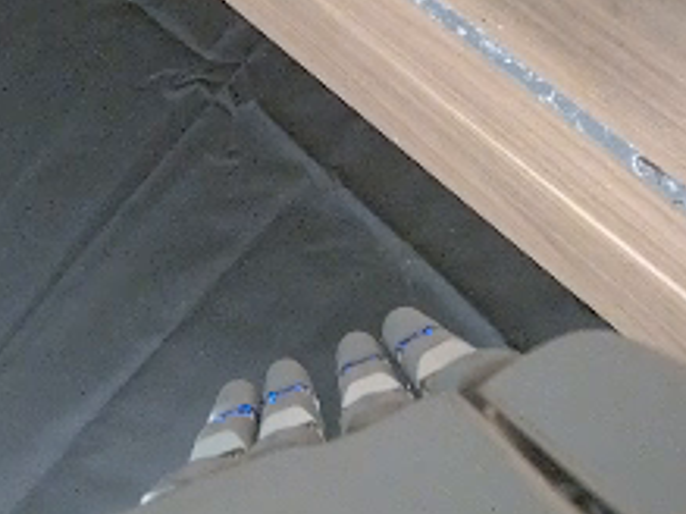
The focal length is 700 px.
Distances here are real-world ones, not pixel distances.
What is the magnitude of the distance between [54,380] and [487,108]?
418 mm

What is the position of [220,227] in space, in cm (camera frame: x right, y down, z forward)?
(-10.6, -2.3, 58.1)

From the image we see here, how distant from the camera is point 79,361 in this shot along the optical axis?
577 millimetres

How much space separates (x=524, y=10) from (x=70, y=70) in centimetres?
47.5

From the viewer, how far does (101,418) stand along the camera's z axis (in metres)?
0.569

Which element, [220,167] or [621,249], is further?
[220,167]

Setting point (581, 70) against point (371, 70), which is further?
point (371, 70)

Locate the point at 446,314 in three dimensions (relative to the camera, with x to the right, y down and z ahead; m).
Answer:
(0.076, 0.042, 0.560)

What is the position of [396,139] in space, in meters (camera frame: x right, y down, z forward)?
(0.037, -0.083, 0.557)

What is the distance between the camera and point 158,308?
0.577 metres

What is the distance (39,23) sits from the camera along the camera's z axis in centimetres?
61.9

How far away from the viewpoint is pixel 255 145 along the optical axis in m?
0.588

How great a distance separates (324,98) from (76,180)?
226 millimetres

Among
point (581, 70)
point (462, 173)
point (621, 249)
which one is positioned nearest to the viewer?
point (581, 70)

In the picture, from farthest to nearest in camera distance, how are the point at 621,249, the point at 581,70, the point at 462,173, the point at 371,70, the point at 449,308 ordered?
1. the point at 449,308
2. the point at 462,173
3. the point at 371,70
4. the point at 621,249
5. the point at 581,70

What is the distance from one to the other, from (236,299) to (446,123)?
0.228m

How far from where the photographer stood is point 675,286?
382mm

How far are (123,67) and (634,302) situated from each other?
43.9 cm

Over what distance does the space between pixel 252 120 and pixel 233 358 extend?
184mm

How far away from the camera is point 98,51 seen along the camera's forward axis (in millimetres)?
611

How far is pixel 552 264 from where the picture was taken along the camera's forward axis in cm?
52.2

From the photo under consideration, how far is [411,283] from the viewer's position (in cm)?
56.4

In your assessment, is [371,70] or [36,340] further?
[36,340]
